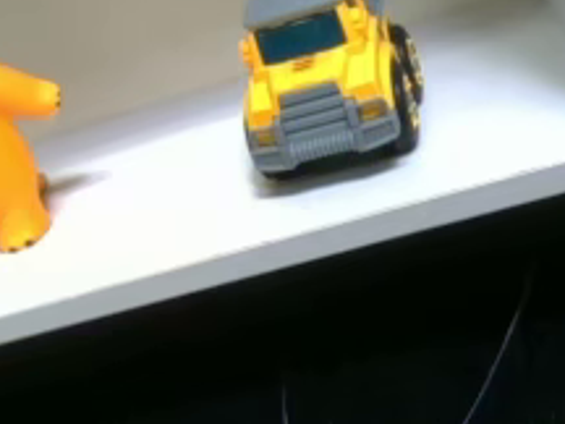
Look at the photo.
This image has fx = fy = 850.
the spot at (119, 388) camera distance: 42 centimetres.
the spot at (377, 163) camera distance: 33 centimetres.
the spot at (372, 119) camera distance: 30 centimetres.
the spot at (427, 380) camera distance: 34 centimetres.
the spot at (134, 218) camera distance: 36 centimetres.
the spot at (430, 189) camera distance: 30 centimetres.
